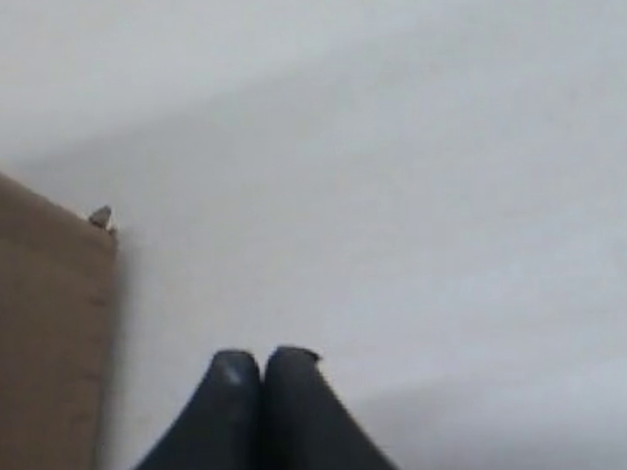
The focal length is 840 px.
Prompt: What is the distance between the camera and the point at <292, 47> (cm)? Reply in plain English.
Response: In this image, the depth of the point at <292, 47> is roughly 21.8 cm.

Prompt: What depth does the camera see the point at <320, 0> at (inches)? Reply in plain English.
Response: From where the picture was taken, the point at <320, 0> is about 8.7 in away.

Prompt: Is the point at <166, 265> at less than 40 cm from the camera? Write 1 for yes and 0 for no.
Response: 1

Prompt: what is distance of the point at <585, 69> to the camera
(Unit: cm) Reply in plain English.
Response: Seen from the camera, the point at <585, 69> lies at a depth of 19.7 cm.

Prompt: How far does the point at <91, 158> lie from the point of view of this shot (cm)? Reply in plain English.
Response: The distance from the camera to the point at <91, 158> is 22.2 cm.

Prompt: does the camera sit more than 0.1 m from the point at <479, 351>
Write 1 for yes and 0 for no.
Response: 1

